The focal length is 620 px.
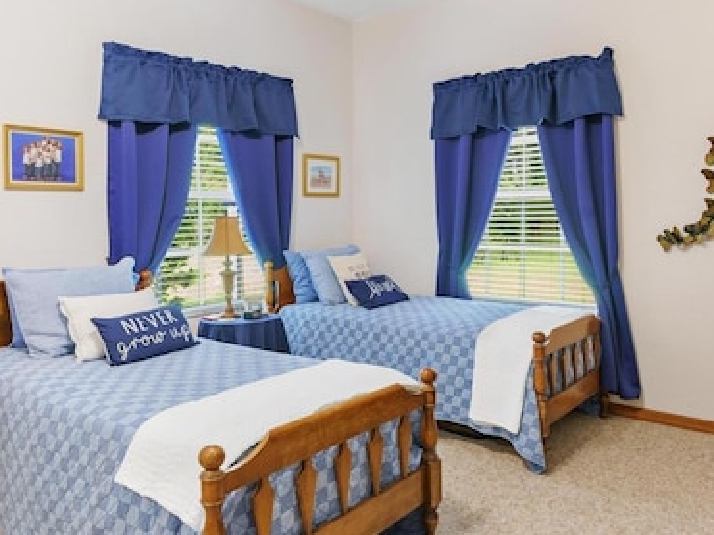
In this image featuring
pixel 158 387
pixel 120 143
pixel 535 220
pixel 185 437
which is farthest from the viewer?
pixel 535 220

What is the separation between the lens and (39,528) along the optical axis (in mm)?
2181

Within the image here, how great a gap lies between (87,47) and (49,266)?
3.98 feet

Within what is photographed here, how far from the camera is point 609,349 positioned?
380 centimetres

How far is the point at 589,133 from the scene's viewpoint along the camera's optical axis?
383 cm

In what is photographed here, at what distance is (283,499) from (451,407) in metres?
1.71

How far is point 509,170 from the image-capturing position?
14.3 ft

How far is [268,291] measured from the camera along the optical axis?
14.2ft

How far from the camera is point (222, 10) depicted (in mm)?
4047

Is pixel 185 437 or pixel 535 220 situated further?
pixel 535 220

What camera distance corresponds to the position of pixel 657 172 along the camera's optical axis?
12.0ft

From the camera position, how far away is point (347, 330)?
12.7 ft

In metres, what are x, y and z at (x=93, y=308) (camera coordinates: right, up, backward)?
(-1.20, -0.18, -2.88)

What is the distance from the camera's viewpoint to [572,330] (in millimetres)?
3453

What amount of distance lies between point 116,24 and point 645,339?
3618mm

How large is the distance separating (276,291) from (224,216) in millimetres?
671

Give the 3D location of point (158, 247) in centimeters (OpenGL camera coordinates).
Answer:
(-117, 13, -370)

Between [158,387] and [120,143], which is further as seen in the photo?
[120,143]

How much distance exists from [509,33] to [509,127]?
66 centimetres

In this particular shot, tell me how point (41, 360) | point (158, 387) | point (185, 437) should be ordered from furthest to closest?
point (41, 360), point (158, 387), point (185, 437)

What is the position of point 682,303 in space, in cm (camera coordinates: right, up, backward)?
(190, -20, -364)

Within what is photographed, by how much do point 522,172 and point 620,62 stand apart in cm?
94

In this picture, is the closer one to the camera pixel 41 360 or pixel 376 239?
pixel 41 360
